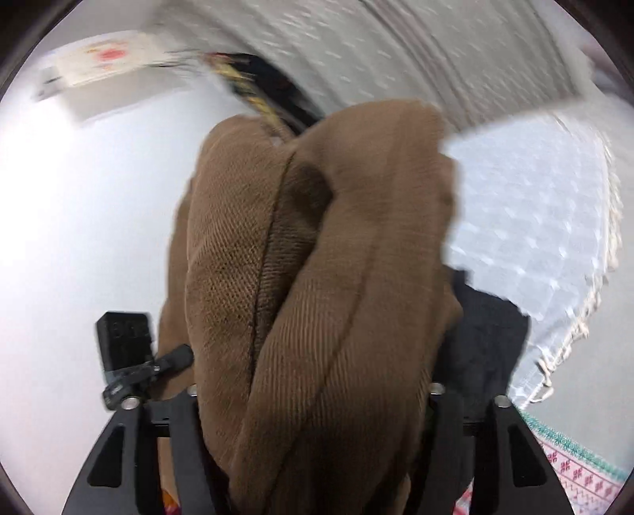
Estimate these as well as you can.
What is the depth value of the spot at pixel (289, 76) in cm?
Maybe 121.0 cm.
depth check: the spot at pixel (117, 270) vs the spot at pixel (224, 112), which is farther
The spot at pixel (224, 112) lies farther out.
how far away is the spot at pixel (124, 282) from the camera in this shot
In cm, please.
Roughly 74.2 cm from the viewpoint.
